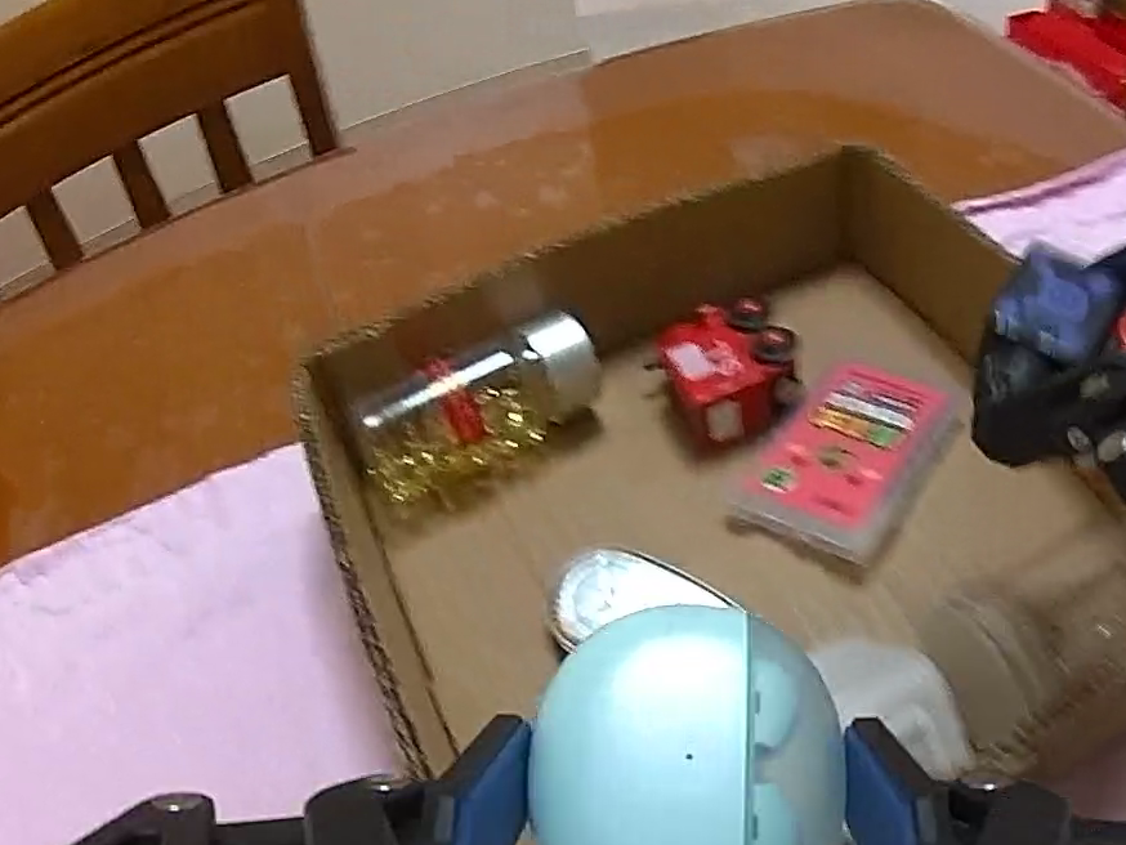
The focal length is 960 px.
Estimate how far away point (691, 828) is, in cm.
12.6
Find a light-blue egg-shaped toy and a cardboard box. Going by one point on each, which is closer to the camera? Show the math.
Light-blue egg-shaped toy: at (689, 740), depth ~ 13.1 cm
Cardboard box: at (862, 263), depth ~ 41.6 cm
Depths: 13.1 < 41.6
Answer: light-blue egg-shaped toy
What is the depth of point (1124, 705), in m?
0.24
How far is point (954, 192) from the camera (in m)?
0.47
